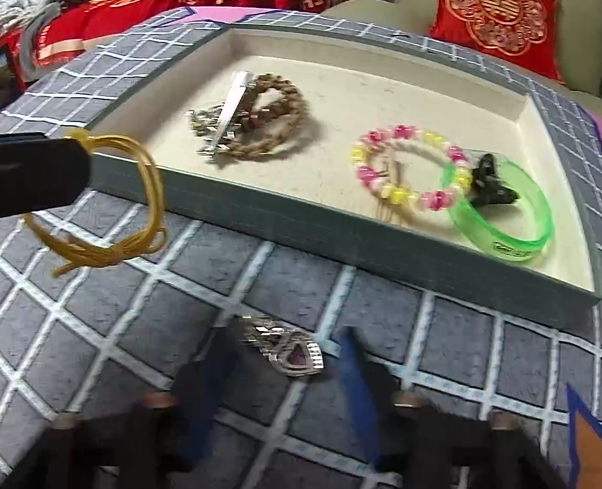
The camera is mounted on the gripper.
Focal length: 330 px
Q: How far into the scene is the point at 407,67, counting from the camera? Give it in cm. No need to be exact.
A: 25 cm.
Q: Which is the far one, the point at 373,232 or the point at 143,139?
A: The point at 143,139.
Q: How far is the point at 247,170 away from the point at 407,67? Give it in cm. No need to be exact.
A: 18 cm.
